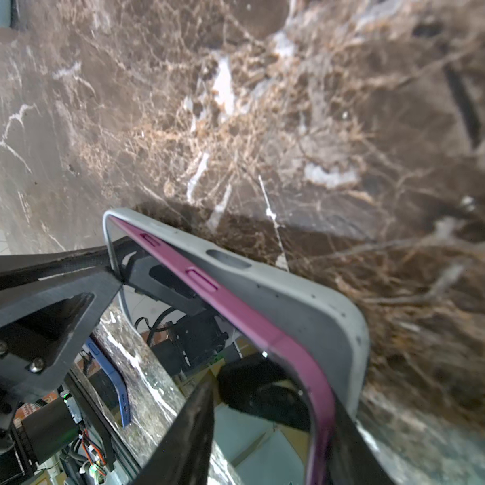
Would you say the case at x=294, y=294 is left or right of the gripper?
right
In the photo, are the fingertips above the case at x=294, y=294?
no
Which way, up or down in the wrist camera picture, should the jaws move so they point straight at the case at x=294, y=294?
up
